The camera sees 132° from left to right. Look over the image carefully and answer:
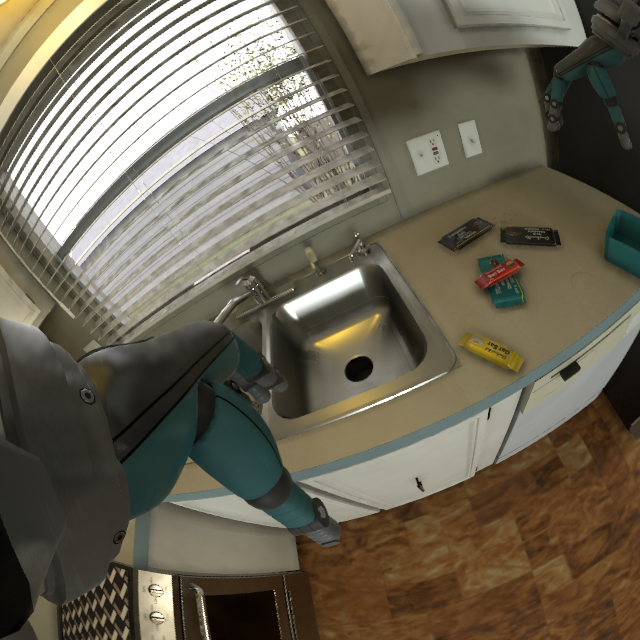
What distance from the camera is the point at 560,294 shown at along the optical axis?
1.360 ft

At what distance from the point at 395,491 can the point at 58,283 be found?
1449 mm

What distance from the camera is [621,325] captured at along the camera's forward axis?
380 millimetres

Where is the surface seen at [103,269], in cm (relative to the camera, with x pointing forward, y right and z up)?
(72.0, -71.9, 16.8)

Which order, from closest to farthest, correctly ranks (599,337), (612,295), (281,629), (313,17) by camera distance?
(612,295)
(599,337)
(313,17)
(281,629)

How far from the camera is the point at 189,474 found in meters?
0.537

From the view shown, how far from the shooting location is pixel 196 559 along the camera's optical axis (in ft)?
1.938

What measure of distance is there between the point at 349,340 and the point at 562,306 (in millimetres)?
590

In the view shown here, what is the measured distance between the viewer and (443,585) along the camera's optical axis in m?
0.687

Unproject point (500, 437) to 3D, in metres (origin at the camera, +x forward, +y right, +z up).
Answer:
(0.665, 0.544, -0.354)

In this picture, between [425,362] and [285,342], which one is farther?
[285,342]

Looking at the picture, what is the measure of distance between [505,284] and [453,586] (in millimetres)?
1183

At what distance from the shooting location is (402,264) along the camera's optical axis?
0.697 metres

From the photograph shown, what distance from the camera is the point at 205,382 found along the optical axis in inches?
3.60

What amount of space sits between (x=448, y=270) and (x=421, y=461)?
0.462 metres

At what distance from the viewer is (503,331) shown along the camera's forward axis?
440mm

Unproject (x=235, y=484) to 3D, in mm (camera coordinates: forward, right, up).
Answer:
(83, -30, -58)

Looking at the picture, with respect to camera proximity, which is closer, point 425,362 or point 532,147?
point 425,362

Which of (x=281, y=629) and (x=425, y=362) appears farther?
(x=281, y=629)

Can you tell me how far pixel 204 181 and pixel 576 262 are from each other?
3.117 feet

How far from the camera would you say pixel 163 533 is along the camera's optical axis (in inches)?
21.98

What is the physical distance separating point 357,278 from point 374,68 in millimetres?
586

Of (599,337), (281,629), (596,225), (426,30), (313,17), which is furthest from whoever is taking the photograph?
(281,629)
